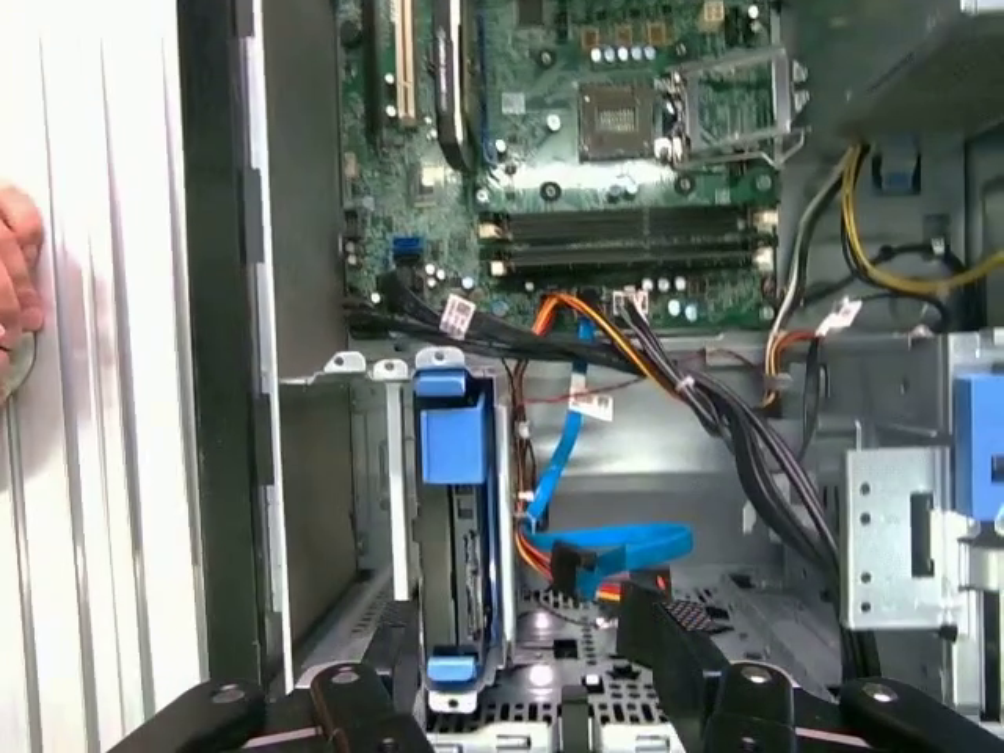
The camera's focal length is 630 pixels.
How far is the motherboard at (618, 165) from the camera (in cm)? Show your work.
Real size ≈ 24.4 cm
Edge pixels: (342, 165), (777, 165)
Size in the image = 777 − 342 = 435 px
Distance from the camera = focal length × real size ÷ size in the image = 630 × 24.4 ÷ 435 = 35.3 cm
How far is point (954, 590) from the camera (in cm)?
20.5
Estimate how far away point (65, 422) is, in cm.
39.9
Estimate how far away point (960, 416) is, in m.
0.199
